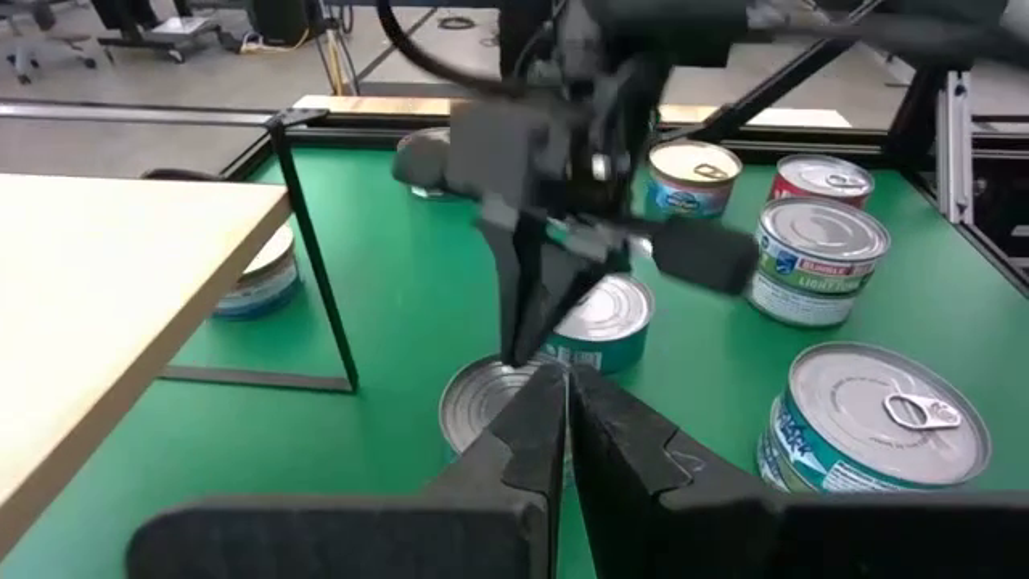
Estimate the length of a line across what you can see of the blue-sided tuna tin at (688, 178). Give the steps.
Actual size ≈ 7.5 cm
Opposite edges: (651, 178), (735, 178)
Size in pixels = 735 - 651 = 84 px
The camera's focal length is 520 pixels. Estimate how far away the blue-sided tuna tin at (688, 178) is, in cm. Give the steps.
Distance = focal length × actual size / size in pixels = 520 × 7.5 / 84 = 46.4 cm
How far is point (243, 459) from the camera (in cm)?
30.2
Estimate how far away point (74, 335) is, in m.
0.173
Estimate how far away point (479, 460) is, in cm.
6.5
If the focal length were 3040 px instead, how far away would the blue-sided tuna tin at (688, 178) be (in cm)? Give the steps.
Distance = focal length × actual size / size in pixels = 3040 × 7.5 / 84 = 271.4 cm
